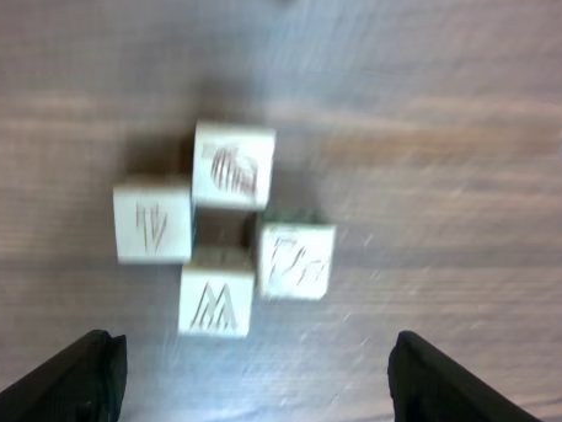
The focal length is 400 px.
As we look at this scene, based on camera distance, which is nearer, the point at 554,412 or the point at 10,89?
the point at 10,89

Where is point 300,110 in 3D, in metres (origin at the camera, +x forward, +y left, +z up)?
(0.178, -0.008, 0.044)

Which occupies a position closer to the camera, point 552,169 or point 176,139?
point 176,139

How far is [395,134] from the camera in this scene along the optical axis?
0.614 ft

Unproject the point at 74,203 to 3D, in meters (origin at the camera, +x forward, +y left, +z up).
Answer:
(0.175, 0.095, 0.003)

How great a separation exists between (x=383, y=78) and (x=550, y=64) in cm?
7.6

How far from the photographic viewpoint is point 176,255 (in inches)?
6.19

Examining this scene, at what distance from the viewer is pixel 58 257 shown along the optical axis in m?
0.18

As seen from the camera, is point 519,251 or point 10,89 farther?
point 519,251

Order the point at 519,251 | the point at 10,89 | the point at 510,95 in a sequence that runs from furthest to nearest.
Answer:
the point at 519,251 → the point at 510,95 → the point at 10,89

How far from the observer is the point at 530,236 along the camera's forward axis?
21.0cm

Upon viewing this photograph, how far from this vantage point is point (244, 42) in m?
0.17

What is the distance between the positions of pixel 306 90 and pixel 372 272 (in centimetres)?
9.4

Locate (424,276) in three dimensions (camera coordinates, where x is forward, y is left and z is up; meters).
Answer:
(0.208, -0.072, -0.033)

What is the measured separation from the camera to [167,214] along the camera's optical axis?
15.2 cm

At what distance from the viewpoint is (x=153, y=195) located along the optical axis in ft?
0.49

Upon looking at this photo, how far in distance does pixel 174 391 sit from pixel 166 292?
0.193ft

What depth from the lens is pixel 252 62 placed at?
0.559 ft

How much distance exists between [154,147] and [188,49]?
0.144ft

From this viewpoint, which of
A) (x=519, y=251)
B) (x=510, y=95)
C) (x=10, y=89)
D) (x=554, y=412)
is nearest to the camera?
(x=10, y=89)

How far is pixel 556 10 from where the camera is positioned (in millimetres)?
182

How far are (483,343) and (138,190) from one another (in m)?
0.20

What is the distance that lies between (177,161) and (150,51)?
48mm
